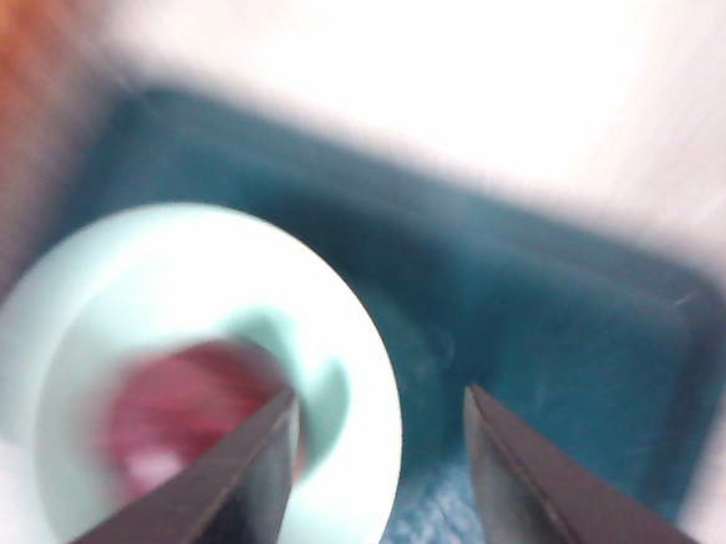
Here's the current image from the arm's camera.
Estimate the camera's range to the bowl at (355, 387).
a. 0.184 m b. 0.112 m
a. 0.184 m
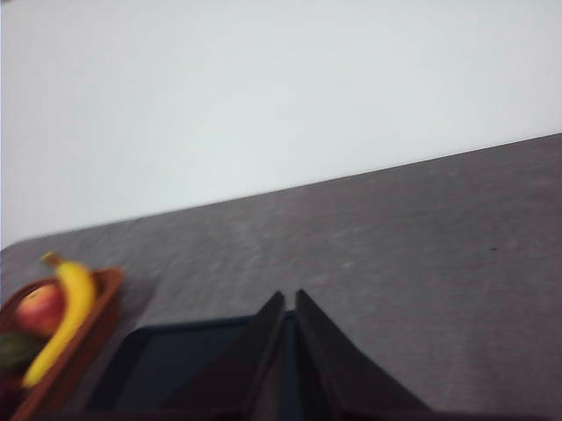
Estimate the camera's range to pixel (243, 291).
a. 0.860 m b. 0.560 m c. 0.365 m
b. 0.560 m
